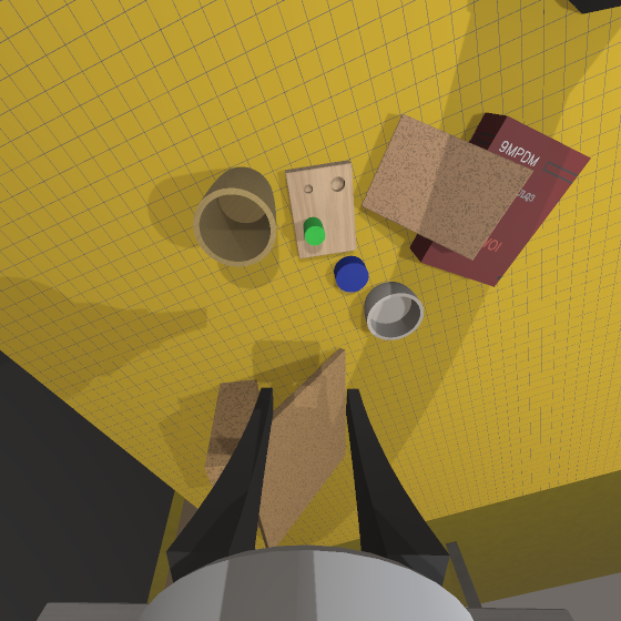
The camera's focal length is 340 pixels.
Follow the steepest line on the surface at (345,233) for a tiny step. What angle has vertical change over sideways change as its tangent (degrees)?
0 degrees

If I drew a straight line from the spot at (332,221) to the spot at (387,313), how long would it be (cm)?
10 cm

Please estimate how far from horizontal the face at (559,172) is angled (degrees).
0 degrees

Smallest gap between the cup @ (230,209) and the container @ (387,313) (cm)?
11 cm

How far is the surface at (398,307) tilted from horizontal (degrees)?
0 degrees

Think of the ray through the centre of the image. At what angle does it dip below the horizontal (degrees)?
56 degrees

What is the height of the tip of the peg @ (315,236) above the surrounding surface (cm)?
2 cm

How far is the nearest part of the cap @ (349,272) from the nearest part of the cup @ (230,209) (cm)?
7 cm

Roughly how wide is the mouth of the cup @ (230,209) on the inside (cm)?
4 cm

